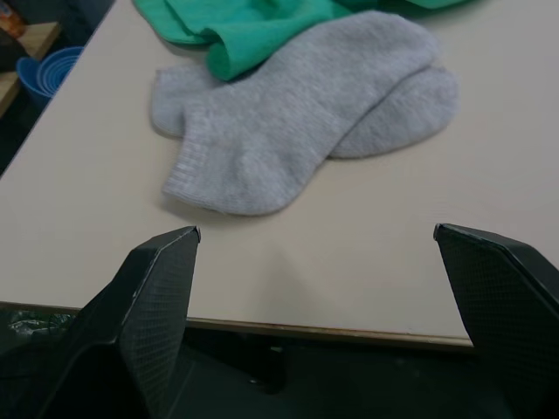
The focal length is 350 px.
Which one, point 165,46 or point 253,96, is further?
point 165,46

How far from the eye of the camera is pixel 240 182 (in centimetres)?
16.9

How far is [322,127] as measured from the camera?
17.6 centimetres

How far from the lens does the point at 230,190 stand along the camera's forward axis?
0.171 m

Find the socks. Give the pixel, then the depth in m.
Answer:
(297, 114), 0.180 m

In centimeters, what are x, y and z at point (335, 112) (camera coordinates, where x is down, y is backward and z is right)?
(-5.0, -17.9, 2.9)

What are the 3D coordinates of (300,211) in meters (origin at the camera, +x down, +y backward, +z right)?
(0.001, -0.177, 0.010)

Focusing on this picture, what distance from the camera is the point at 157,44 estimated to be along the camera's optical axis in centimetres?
31.0

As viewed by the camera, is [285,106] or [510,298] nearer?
[510,298]

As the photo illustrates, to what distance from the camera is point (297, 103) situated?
18.3 cm

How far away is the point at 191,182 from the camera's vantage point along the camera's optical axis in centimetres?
18.0

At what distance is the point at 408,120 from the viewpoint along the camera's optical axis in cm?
17.9

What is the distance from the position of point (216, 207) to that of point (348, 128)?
0.080 metres

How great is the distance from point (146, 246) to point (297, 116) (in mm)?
123

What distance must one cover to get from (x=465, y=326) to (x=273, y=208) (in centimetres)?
10.2

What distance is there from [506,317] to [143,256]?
0.076m

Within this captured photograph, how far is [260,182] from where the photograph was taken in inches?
6.65

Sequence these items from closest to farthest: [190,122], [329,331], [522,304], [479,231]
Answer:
[522,304], [479,231], [329,331], [190,122]
